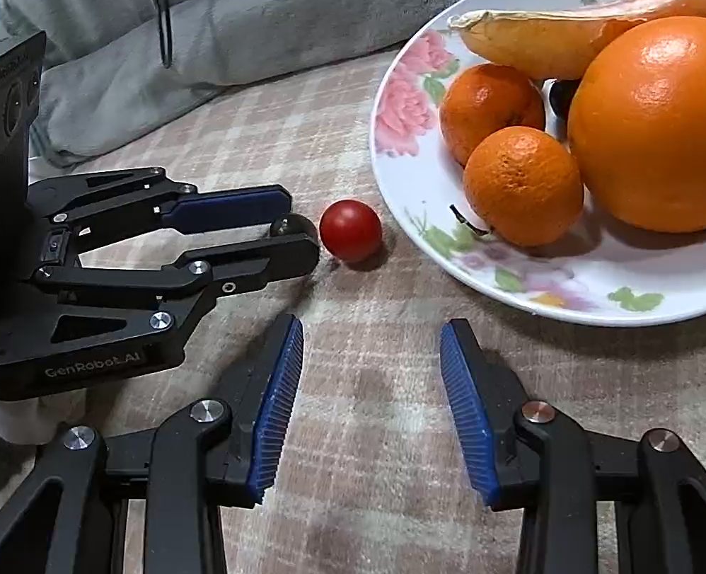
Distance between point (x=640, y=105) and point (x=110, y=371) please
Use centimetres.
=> Approx. 16.9 centimetres
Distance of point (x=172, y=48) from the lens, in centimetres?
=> Approx. 26.6 centimetres
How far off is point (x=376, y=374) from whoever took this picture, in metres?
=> Approx. 0.155 metres
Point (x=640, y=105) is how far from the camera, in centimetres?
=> Approx. 8.5 centimetres
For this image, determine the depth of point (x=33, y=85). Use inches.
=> Approx. 5.0 inches
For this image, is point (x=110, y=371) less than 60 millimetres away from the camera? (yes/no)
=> No
